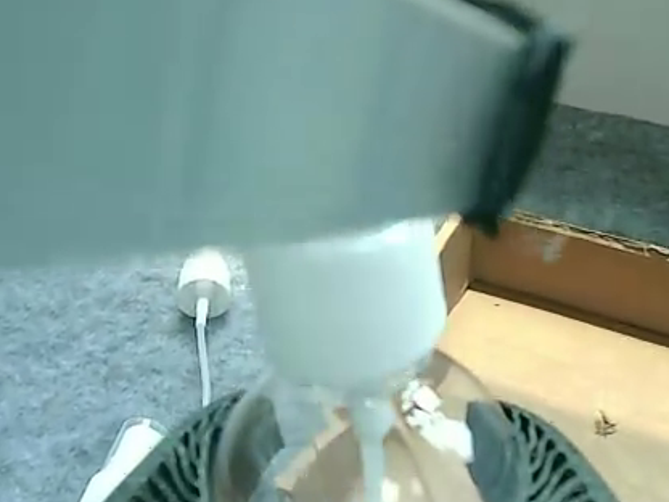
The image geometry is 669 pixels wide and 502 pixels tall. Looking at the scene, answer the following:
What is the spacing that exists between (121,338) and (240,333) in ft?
0.166

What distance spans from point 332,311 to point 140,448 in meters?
0.204

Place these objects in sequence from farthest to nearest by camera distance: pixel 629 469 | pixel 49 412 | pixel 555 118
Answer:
pixel 555 118
pixel 49 412
pixel 629 469

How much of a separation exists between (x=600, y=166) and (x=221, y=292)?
0.733 feet

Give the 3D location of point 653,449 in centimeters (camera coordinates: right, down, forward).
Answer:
(11.6, 7.2, 25.4)

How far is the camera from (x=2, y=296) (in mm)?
349

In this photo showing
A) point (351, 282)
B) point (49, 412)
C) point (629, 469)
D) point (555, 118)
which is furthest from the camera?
point (555, 118)

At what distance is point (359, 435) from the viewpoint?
0.090 m

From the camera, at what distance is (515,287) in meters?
0.321

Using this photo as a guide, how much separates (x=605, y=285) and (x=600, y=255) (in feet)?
0.051

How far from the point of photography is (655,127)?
0.425 meters

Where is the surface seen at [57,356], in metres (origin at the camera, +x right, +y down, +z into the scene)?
(-0.116, 0.044, 0.317)

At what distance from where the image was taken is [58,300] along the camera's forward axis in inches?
13.56

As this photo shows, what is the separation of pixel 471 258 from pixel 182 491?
244mm

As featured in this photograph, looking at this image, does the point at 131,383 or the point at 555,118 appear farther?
the point at 555,118

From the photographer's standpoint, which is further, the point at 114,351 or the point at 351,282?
the point at 114,351

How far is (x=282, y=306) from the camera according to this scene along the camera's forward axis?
3.10 inches

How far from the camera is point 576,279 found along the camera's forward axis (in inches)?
12.09

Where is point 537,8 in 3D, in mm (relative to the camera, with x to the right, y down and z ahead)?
(121, -144, 427)

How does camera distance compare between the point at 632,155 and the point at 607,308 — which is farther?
the point at 632,155

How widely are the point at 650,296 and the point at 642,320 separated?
0.012 meters

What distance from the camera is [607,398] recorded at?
0.273 meters

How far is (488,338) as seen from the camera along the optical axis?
11.88 inches
